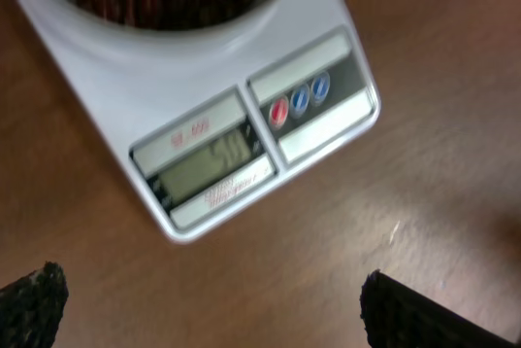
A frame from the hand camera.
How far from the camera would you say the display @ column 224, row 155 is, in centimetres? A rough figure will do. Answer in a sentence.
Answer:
Seen from the camera, the display @ column 224, row 155 lies at a depth of 18 centimetres.
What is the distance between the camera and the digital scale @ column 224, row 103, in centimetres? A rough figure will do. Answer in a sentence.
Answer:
Along the camera's viewing axis, the digital scale @ column 224, row 103 is 17 centimetres out.
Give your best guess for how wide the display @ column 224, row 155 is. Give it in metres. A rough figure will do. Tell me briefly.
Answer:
The display @ column 224, row 155 is roughly 0.02 metres across.
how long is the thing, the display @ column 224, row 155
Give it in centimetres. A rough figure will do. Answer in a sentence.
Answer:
Lengthwise, the display @ column 224, row 155 comes in at around 5 centimetres.
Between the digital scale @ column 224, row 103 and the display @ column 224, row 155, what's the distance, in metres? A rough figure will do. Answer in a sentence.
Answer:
The digital scale @ column 224, row 103 and the display @ column 224, row 155 sit about 0.03 metres from each other.
